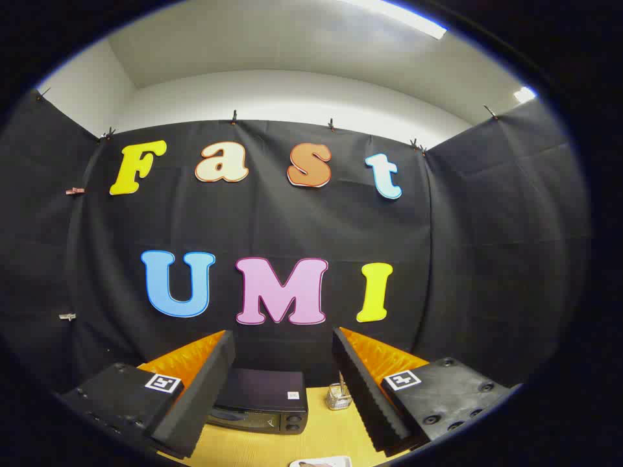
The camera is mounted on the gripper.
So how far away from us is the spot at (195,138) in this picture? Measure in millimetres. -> 792 mm.
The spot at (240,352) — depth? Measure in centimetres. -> 67.8 cm.
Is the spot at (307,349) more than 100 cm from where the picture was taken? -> No.
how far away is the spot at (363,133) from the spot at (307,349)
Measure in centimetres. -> 130.5 cm.
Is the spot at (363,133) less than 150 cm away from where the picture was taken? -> Yes.
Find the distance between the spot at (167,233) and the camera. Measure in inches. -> 27.4 in.
